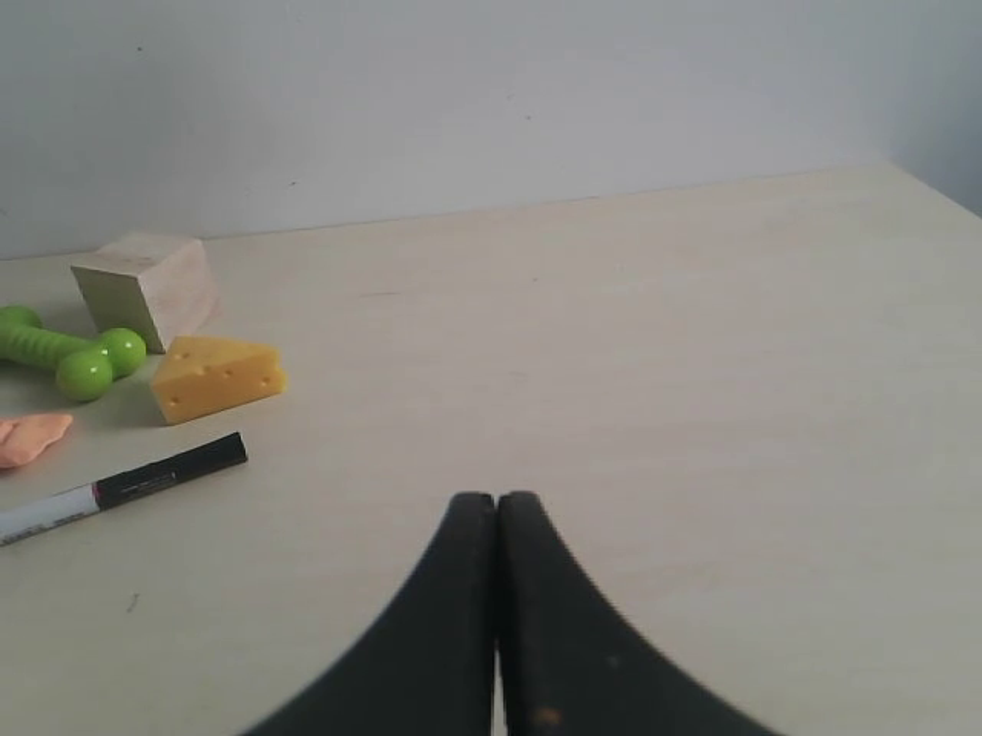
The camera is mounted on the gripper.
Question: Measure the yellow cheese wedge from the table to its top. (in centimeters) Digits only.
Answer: 3.3

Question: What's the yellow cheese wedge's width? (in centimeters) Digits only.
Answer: 4.4

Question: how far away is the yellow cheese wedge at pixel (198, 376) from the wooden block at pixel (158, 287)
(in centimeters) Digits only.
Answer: 9.9

